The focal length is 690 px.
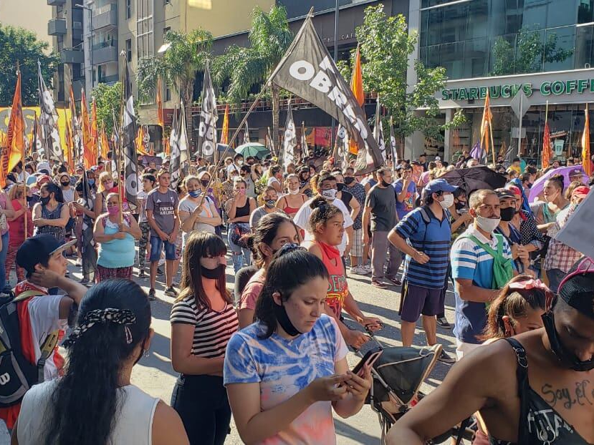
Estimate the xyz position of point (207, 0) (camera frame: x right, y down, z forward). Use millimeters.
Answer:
(-6464, -16053, 49434)

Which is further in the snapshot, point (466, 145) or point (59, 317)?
point (466, 145)

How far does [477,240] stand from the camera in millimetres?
5136

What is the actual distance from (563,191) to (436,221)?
3179 millimetres

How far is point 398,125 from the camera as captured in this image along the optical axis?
101 ft

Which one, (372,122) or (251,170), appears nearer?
(251,170)

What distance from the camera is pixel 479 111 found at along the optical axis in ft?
108

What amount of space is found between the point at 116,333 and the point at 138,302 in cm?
19

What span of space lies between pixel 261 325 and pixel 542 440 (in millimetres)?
1093

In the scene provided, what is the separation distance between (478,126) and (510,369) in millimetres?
32397

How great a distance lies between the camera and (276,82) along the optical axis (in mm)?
8573

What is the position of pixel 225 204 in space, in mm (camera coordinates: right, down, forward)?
(-1548, -394, 14812)

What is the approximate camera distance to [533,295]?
3247 mm

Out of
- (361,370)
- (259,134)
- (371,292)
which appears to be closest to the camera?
(361,370)

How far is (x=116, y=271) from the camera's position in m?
8.10

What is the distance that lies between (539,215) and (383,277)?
97.3 inches

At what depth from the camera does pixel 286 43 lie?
3447cm

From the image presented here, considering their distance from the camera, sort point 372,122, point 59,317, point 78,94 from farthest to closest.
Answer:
point 78,94 → point 372,122 → point 59,317

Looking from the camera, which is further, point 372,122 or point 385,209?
point 372,122

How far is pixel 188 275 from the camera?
3.79m

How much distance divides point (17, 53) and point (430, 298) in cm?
5780

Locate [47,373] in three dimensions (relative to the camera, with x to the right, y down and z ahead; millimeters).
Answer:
(-1174, 715, 3166)

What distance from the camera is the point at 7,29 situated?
5676 cm
